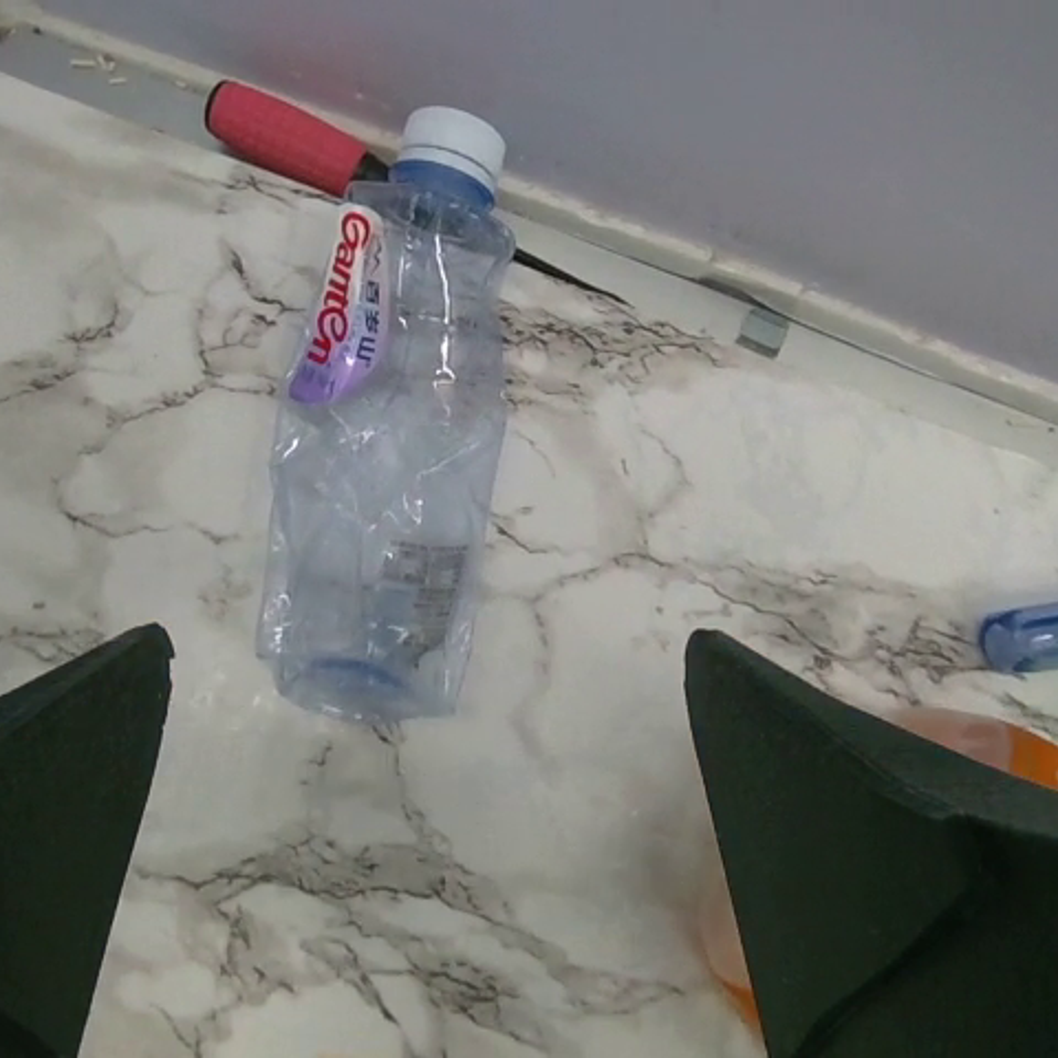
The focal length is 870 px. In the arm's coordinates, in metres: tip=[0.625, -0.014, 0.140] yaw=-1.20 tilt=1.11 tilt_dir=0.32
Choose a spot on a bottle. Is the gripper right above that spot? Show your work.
Bottle: at (393, 413)
Going straight down, the gripper lands at: (412, 684)
Error right in the image ≈ -0.006 m
Error up in the image ≈ 0.086 m
Image right, in the arm's axes = (cos(yaw), sin(yaw)) = (cos(-1.20), sin(-1.20)) = (0.362, -0.932)
Image up, in the arm's axes = (-sin(yaw), cos(yaw)) = (0.932, 0.362)
Move = error right · image right + error up · image up = -0.006 · (0.362, -0.932) + 0.086 · (0.932, 0.362) = (0.078, 0.037) m
New position = tip + move = (0.625, -0.014) + (0.078, 0.037) = (0.703, 0.023) m
Distance to move = √(0.078² + 0.037²) = 0.086 m
Lined up (within 0.02 m)? 0.086 ≥ 0.02, so no
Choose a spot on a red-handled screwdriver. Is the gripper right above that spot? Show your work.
Red-handled screwdriver: at (261, 126)
Going straight down, the gripper lands at: (412, 684)
Error right in the image ≈ -0.053 m
Error up in the image ≈ 0.187 m
Image right, in the arm's axes = (cos(yaw), sin(yaw)) = (cos(-1.20), sin(-1.20)) = (0.362, -0.932)
Image up, in the arm's axes = (-sin(yaw), cos(yaw)) = (0.932, 0.362)
Move = error right · image right + error up · image up = -0.053 · (0.362, -0.932) + 0.187 · (0.932, 0.362) = (0.155, 0.117) m
New position = tip + move = (0.625, -0.014) + (0.155, 0.117) = (0.780, 0.103) m
Distance to move = √(0.155² + 0.117²) = 0.194 m
Lined up (within 0.02 m)? 0.194 ≥ 0.02, so no
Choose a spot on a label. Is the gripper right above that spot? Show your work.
Label: at (342, 347)
Going straight down, the gripper lands at: (412, 684)
Error right in the image ≈ -0.022 m
Error up in the image ≈ 0.099 m
Image right, in the arm's axes = (cos(yaw), sin(yaw)) = (cos(-1.20), sin(-1.20)) = (0.362, -0.932)
Image up, in the arm's axes = (-sin(yaw), cos(yaw)) = (0.932, 0.362)
Move = error right · image right + error up · image up = -0.022 · (0.362, -0.932) + 0.099 · (0.932, 0.362) = (0.084, 0.056) m
New position = tip + move = (0.625, -0.014) + (0.084, 0.056) = (0.709, 0.042) m
Distance to move = √(0.084² + 0.056²) = 0.101 m
Lined up (within 0.02 m)? 0.101 ≥ 0.02, so no
